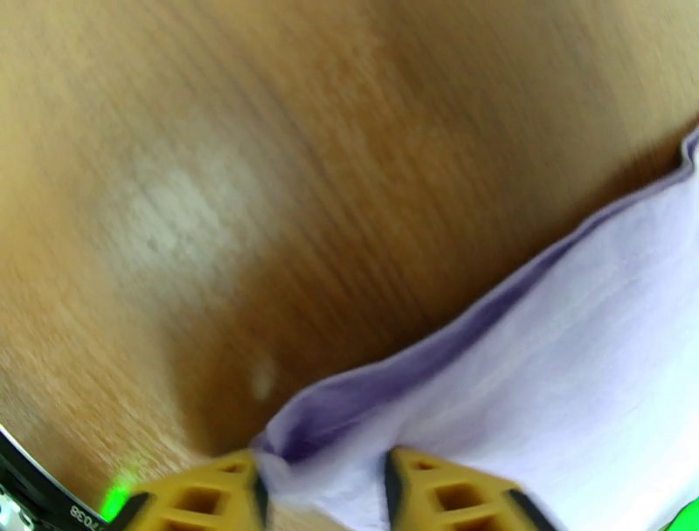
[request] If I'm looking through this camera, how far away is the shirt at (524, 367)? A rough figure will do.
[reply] 8 cm.
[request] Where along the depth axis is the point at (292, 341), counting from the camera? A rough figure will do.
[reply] 7 cm.
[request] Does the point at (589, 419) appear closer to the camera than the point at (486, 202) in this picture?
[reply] No.
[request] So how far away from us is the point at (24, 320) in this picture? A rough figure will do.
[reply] 7 cm.
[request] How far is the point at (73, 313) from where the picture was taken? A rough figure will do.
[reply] 7 cm.
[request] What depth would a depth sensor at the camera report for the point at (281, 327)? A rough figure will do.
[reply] 7 cm.
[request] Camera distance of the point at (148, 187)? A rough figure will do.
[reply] 6 cm.
